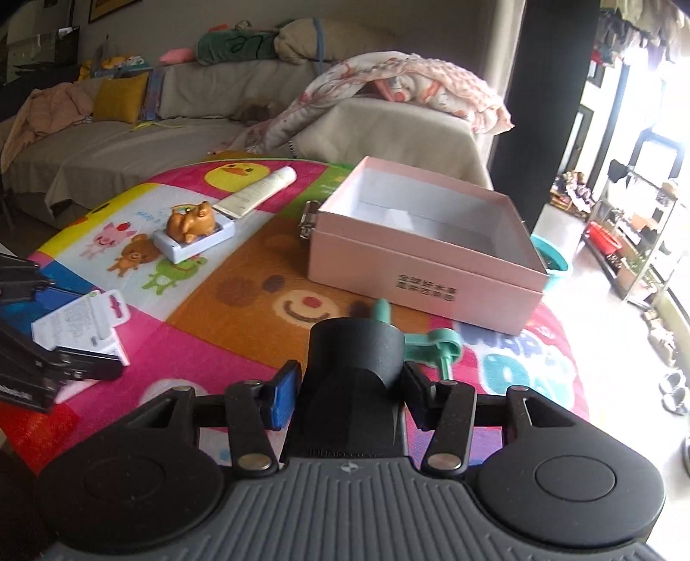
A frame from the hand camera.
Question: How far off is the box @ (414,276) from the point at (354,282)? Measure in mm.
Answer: About 51 mm

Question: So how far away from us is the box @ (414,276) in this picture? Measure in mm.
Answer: About 254 mm

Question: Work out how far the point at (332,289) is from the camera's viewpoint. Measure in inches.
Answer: About 11.0 in

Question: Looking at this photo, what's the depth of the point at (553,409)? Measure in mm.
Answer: About 72 mm

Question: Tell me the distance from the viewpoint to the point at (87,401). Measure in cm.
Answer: About 15.0 cm

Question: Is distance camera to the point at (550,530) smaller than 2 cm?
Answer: No

